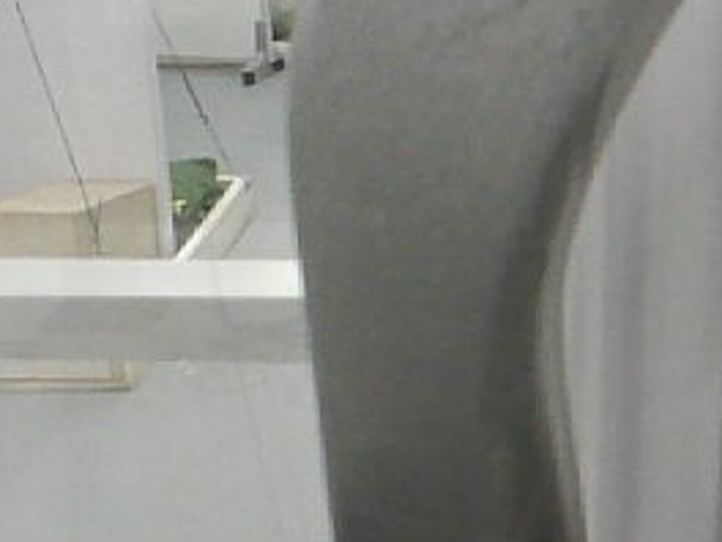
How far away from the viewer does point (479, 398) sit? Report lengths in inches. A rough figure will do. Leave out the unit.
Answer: 4
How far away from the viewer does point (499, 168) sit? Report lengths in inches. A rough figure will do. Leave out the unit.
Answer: 3
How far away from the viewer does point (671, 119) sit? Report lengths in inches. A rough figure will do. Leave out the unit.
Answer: 8
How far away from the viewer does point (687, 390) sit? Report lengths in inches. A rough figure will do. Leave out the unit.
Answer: 8
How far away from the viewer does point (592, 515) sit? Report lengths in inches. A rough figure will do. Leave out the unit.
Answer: 9
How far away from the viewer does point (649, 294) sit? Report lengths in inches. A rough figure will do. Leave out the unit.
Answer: 8
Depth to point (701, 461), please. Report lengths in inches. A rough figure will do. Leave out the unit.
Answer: 8
